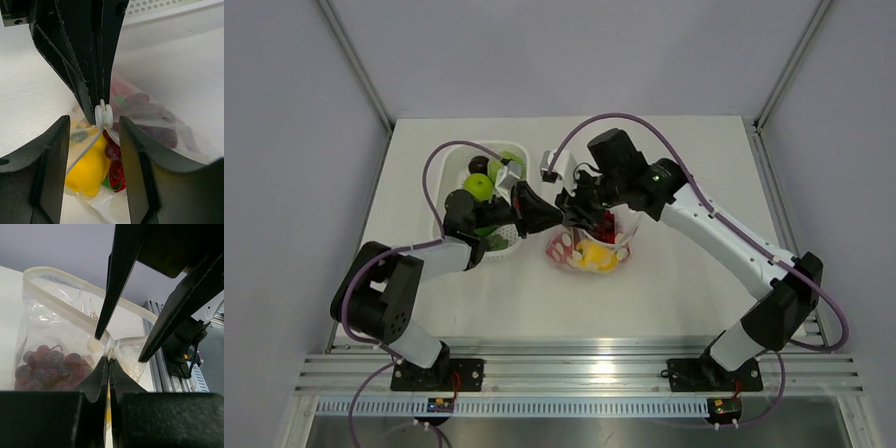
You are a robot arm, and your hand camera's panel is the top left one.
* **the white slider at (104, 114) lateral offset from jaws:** 0.7 cm right
